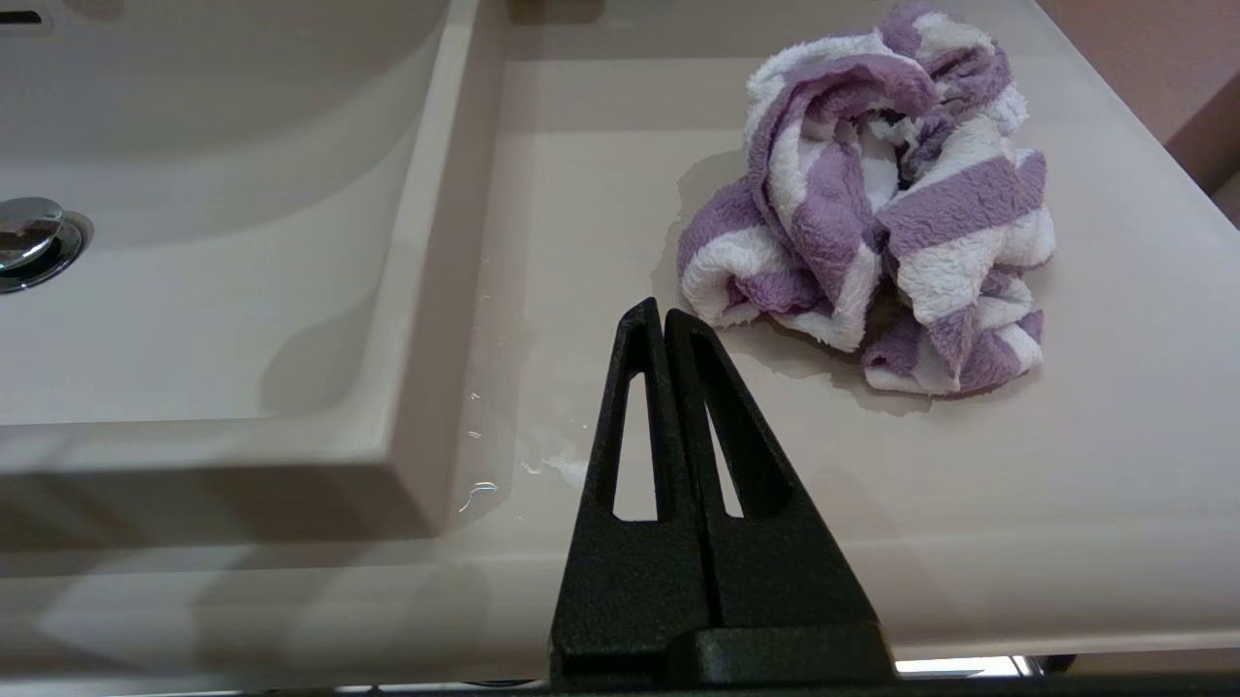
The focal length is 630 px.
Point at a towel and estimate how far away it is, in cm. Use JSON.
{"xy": [873, 222], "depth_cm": 23.0}
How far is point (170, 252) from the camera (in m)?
0.37
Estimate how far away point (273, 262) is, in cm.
34.5
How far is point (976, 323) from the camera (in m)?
0.23
